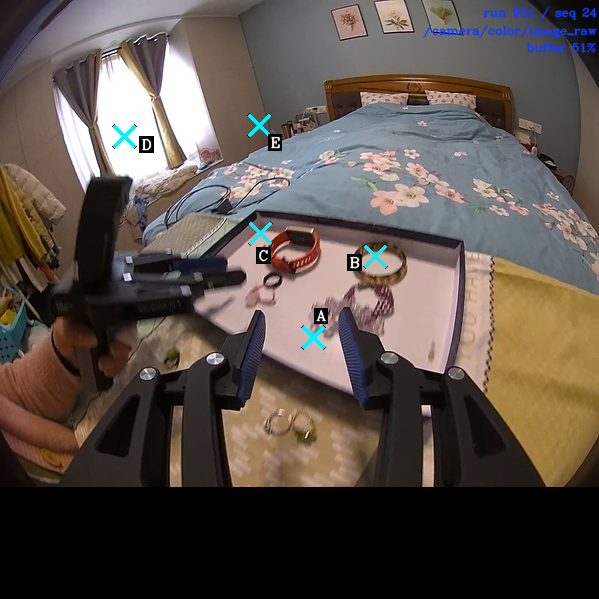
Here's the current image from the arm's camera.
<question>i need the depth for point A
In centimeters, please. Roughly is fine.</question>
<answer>Maybe 20 cm.</answer>
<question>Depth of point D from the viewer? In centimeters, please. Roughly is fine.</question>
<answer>157 cm, roughly.</answer>
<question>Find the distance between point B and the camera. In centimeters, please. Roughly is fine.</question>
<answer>26 cm.</answer>
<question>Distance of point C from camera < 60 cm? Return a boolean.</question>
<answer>true</answer>
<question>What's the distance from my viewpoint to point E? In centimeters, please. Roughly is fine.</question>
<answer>Around 252 cm.</answer>
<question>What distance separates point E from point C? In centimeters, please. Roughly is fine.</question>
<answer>Around 276 cm.</answer>
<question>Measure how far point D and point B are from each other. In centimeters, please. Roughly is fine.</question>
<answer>Roughly 263 cm.</answer>
